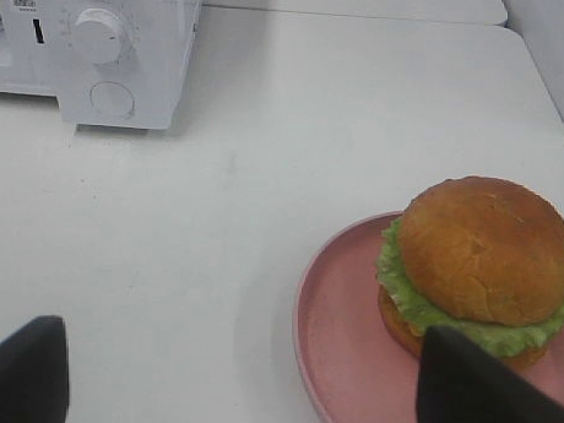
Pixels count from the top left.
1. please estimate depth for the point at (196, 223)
Roughly 18.1 in.
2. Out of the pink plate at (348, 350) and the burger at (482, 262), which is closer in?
the burger
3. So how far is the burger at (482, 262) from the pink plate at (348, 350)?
Around 4.0 in.
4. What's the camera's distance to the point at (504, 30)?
That's 26.5 in.
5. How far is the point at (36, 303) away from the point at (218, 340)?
Looks like 4.9 in.
